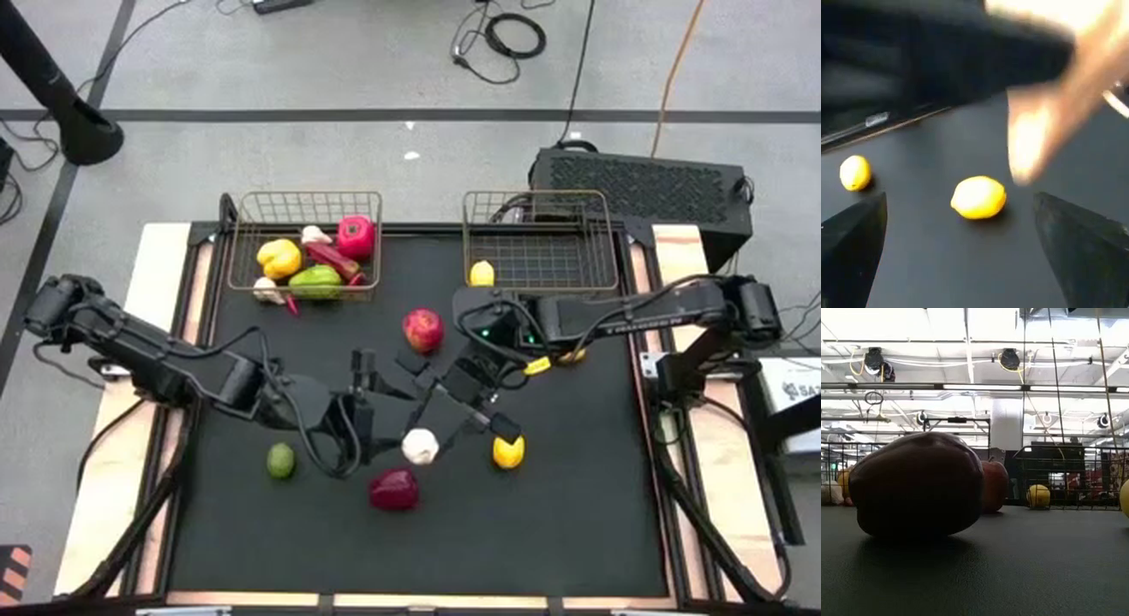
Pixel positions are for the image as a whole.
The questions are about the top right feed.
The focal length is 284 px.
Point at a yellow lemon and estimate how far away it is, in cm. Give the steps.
Location: (979, 197)
Edges: (952, 197), (1006, 197)
Size in the image = 1006 − 952 = 54 px
Actual size ≈ 6.9 cm
Depth = focal length × actual size / size in the image = 284 × 6.9 / 54 = 36.3 cm
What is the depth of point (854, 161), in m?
0.490
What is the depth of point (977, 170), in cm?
44.5
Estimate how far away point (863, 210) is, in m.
0.084
